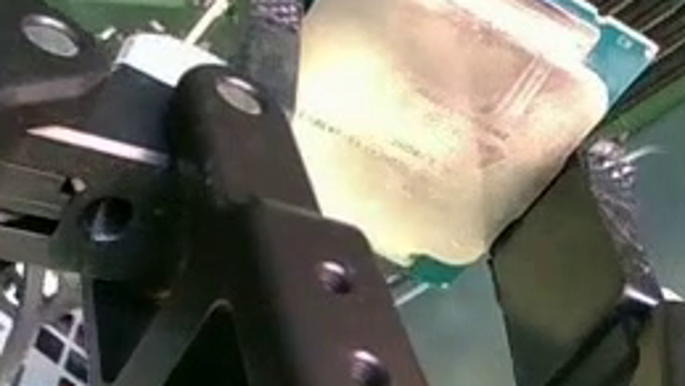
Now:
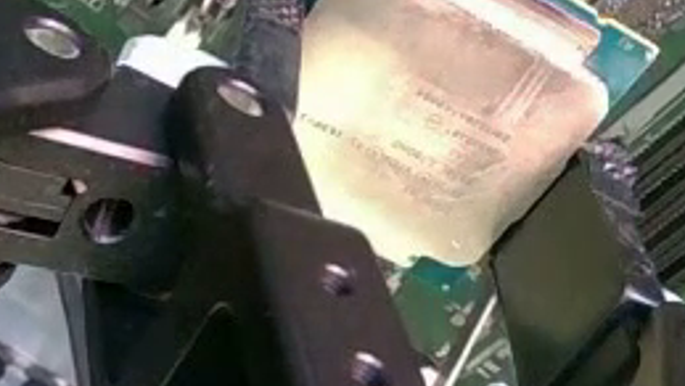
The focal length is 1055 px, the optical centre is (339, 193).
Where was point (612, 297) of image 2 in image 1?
on the gripper
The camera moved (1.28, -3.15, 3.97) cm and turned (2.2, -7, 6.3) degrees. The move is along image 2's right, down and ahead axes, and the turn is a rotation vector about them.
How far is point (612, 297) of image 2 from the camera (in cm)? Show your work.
Same point in image 1: it moves with the camera, so can't triangulate
Depth ≈ 13.0 cm
